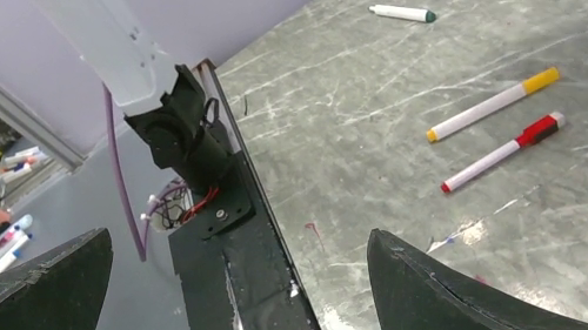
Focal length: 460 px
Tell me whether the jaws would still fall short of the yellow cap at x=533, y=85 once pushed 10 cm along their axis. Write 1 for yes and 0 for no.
1
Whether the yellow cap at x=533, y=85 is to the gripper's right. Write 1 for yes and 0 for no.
1
